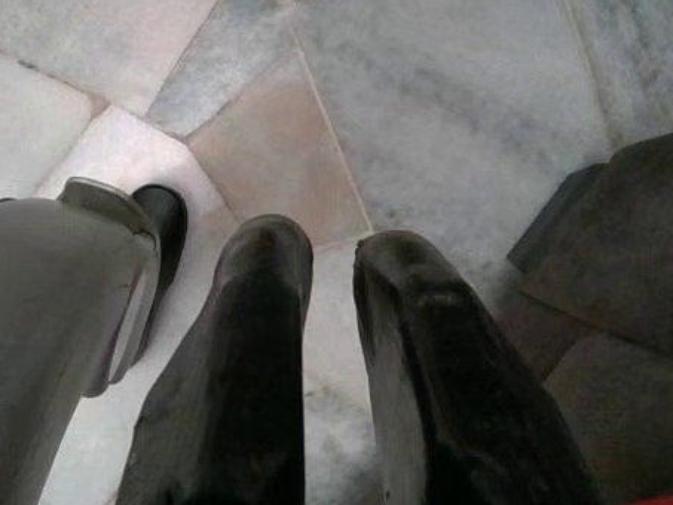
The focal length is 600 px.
Q: Tell me how far into the scene point [617, 14] sits, measured from the camera.
A: approx. 670 millimetres
Q: Range to point [577, 11]?
A: approx. 659 millimetres
Q: At what distance from the camera does point [351, 88] appear?
A: approx. 622 millimetres
